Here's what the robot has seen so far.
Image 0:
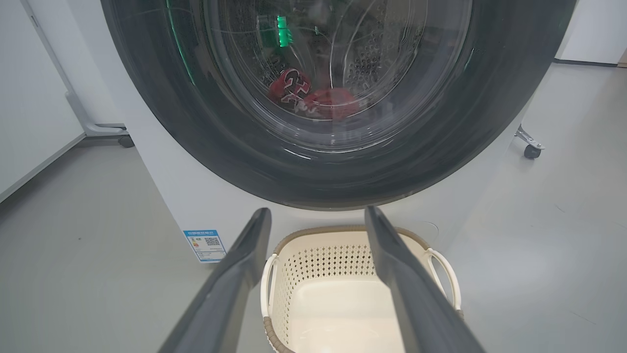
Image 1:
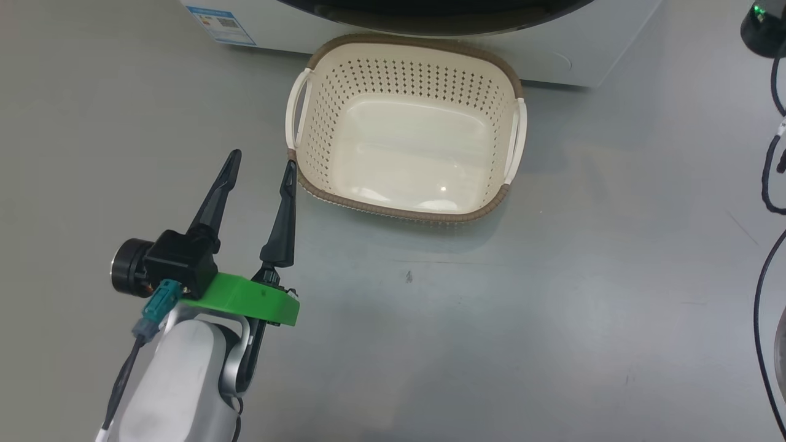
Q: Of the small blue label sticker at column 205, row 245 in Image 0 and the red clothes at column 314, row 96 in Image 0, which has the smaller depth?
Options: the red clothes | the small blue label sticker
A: the red clothes
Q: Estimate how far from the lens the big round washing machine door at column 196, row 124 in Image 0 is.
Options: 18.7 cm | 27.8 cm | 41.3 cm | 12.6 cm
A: 27.8 cm
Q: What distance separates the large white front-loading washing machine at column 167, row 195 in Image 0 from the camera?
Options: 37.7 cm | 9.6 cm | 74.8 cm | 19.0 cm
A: 37.7 cm
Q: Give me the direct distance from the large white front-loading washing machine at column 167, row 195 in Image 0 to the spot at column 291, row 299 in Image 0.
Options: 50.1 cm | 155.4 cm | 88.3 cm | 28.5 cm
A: 28.5 cm
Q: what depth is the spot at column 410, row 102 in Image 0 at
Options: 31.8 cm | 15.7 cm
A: 31.8 cm
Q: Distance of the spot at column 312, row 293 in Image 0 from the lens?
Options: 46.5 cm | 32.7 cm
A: 46.5 cm
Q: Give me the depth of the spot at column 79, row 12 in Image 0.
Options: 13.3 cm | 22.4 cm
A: 22.4 cm
